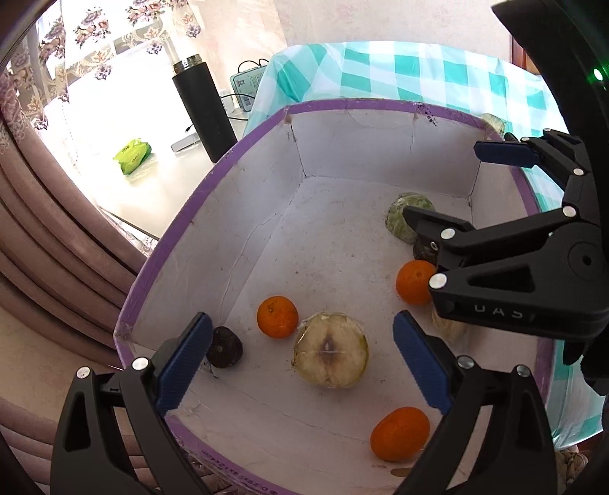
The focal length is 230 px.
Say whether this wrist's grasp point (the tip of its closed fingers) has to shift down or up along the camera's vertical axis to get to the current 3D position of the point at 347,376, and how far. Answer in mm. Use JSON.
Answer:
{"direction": "down", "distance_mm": 60}

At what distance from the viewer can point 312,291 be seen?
23.5 centimetres

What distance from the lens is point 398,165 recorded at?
0.879ft

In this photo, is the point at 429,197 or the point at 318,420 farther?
the point at 429,197

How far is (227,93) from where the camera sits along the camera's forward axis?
57.4 cm

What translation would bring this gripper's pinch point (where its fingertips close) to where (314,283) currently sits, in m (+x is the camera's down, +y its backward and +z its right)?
(-0.002, -0.110, 0.012)

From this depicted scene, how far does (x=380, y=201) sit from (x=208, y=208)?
203 mm

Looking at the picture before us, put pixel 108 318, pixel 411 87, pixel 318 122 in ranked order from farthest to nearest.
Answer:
pixel 108 318 → pixel 411 87 → pixel 318 122

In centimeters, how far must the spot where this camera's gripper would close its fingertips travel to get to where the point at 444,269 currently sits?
7.9

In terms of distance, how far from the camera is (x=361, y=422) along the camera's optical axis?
6.02 inches

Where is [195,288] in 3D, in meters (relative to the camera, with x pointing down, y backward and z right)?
(0.034, -0.195, -0.098)

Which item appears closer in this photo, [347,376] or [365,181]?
[347,376]

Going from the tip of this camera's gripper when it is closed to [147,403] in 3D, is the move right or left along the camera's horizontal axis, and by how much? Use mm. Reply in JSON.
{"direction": "left", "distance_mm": 46}

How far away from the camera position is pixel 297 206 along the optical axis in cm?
30.7

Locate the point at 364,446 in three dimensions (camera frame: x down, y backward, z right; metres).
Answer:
(0.162, -0.139, 0.050)

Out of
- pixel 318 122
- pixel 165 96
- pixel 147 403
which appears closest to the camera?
pixel 147 403

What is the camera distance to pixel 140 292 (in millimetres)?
140

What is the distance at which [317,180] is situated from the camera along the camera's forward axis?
328 mm

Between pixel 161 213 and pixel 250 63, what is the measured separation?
0.625 m

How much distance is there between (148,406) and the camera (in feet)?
0.151

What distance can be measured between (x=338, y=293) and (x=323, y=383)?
9.4cm

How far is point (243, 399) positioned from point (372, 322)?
14.2 cm

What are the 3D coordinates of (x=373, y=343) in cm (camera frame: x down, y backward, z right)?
(8.3, -19.1, 6.2)

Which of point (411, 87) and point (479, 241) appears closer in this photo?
point (479, 241)

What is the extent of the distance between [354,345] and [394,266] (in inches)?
3.90

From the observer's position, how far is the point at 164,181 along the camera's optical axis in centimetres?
44.0

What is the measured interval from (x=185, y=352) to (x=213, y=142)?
40.2 cm
